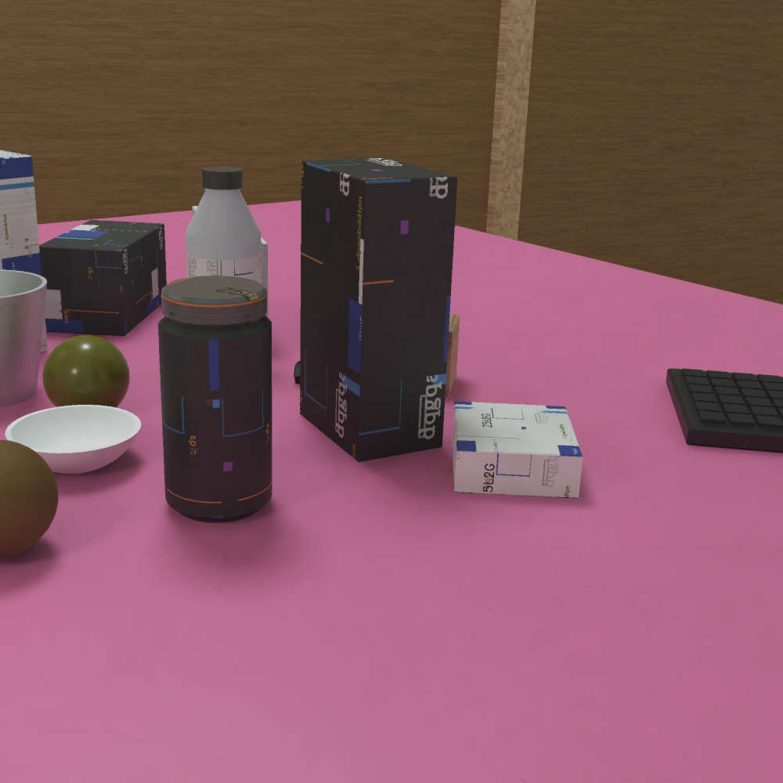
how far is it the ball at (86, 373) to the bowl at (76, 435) The distance from the ball at (86, 373) to the bowl at (76, 435) is 4.3 centimeters.
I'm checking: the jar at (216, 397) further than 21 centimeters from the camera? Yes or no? yes
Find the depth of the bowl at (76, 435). The camera is separated from the bowl at (76, 435) by 65.5 centimeters.
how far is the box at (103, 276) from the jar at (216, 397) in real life The Euclidean distance from the jar at (216, 397) to the box at (103, 276) measures 38.0 centimeters.
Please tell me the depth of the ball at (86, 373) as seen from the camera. The camera sees the ball at (86, 373) at a depth of 66.9 centimeters.
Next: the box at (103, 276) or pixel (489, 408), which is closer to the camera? Out of the box at (103, 276) and pixel (489, 408), closest to the camera is pixel (489, 408).
